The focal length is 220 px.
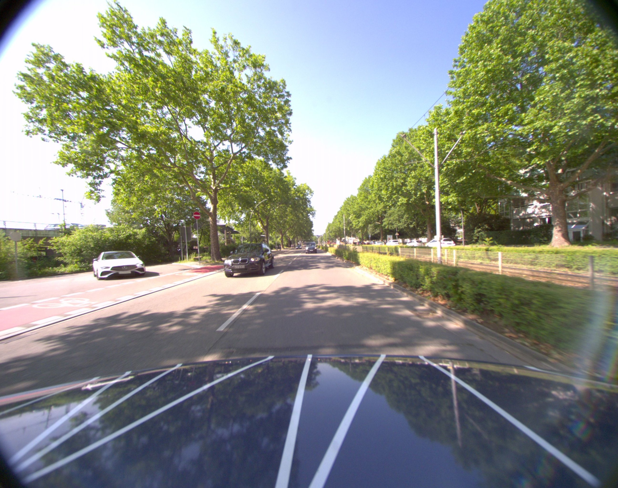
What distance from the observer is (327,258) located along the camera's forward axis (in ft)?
73.1

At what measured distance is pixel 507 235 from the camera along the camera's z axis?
28.1m

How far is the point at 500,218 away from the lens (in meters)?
31.5

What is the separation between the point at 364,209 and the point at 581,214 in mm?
42514

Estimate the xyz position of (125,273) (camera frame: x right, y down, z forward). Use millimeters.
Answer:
(-9161, 1353, 10767)

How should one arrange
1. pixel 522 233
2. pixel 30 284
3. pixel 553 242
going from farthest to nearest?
pixel 522 233 → pixel 553 242 → pixel 30 284

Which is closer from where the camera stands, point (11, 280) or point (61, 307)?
point (61, 307)

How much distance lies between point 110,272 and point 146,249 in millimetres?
16297

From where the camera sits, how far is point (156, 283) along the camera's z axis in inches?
407

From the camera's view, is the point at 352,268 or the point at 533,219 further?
the point at 533,219

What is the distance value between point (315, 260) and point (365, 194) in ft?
165

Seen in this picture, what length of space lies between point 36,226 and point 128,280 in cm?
1679

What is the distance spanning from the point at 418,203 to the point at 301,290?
3723 cm

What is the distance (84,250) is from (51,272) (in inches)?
113

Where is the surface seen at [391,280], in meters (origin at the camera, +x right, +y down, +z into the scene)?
(3.00, 1.24, 7.97)

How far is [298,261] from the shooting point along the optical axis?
19.5 metres

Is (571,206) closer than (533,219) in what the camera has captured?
Yes

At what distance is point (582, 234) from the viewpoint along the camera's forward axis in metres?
24.6

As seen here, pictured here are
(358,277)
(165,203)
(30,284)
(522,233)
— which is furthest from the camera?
(522,233)

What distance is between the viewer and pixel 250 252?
14.0m

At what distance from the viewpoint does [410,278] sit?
20.6 ft

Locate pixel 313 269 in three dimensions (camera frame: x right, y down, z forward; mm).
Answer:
(226, 1433, 13498)

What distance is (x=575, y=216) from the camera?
2812 centimetres
